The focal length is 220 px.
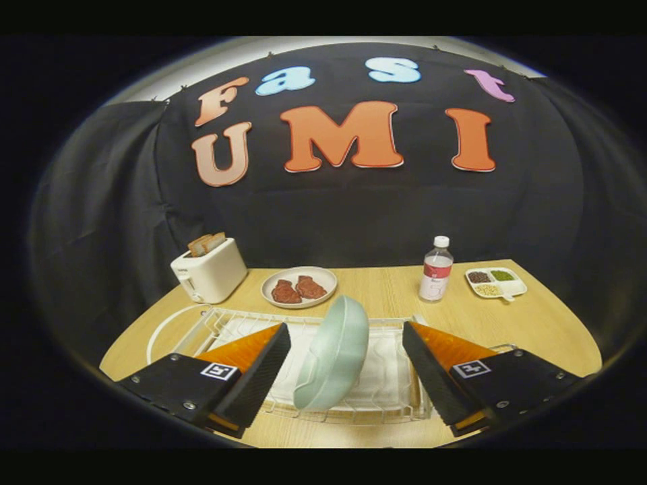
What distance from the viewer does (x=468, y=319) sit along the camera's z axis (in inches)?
14.49

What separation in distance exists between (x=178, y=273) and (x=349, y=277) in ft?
1.555

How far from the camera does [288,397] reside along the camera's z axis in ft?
0.838

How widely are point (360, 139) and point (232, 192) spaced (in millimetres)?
481

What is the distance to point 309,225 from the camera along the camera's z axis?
705 mm

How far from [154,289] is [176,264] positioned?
20.65 inches

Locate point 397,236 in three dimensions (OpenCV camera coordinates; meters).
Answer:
(0.227, -0.022, 0.649)

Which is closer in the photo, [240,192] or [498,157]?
[498,157]

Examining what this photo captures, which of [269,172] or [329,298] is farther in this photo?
[269,172]

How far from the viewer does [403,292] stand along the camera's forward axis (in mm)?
510

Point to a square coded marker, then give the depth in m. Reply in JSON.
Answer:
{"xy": [218, 371], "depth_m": 0.072}

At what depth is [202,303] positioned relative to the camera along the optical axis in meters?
0.529

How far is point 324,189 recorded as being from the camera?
0.652m

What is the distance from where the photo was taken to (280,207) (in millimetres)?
708

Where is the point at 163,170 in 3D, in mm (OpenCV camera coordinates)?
(-726, -379, 745)

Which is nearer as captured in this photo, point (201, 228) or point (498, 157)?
point (498, 157)

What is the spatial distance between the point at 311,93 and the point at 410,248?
66.1cm

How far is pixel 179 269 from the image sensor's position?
470 mm
